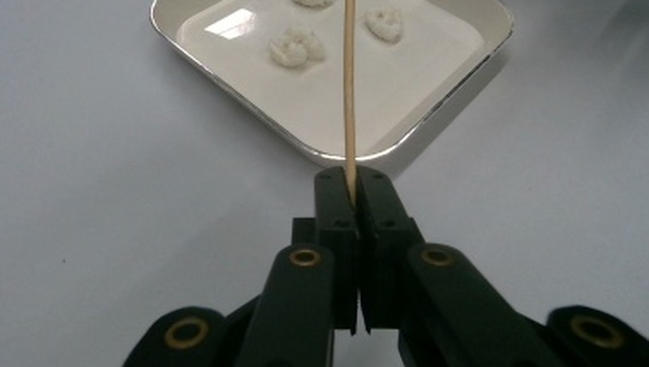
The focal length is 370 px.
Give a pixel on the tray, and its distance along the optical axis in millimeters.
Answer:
(297, 102), 179 millimeters

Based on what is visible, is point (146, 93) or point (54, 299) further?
point (146, 93)

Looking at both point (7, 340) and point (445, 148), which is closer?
point (7, 340)

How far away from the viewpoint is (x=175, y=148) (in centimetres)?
16.3

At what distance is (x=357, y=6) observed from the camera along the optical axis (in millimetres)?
221

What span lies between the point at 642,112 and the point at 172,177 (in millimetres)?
233

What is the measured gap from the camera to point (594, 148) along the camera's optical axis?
18.1 centimetres

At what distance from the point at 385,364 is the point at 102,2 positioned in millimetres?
241

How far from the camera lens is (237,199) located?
152mm

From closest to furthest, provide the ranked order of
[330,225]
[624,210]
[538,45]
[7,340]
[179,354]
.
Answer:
[179,354]
[330,225]
[7,340]
[624,210]
[538,45]

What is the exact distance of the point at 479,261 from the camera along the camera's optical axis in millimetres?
147

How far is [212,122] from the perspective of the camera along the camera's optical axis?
0.563ft

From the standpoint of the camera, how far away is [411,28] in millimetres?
214

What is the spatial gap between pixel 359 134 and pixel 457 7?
0.370 feet

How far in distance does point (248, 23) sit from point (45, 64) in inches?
4.21

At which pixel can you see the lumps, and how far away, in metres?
[296,48], 0.183 metres

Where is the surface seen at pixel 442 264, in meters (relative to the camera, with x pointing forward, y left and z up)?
(0.068, -0.021, -0.015)

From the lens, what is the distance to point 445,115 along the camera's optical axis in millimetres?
185

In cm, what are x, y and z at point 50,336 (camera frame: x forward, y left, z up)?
(12.1, 9.2, -5.2)

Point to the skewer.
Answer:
(349, 90)
